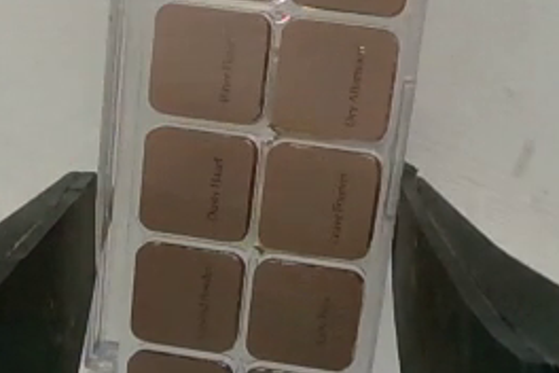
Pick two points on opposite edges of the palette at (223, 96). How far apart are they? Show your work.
Real size ≈ 5.0 cm
Endpoints: (106, 84), (410, 116)
Size in pixels = sqrt((410 - 106)^2 + (116 - 84)^2) = 306 px
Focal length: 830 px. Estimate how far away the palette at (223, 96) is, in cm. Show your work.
Depth = focal length * real size / size in pixels = 830 * 5.0 / 306 = 13.6 cm
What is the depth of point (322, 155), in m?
0.14
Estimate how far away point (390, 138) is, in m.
0.14
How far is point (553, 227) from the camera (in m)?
0.30
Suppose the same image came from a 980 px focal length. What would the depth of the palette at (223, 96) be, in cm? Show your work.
Depth = focal length * real size / size in pixels = 980 * 5.0 / 306 = 16.0 cm
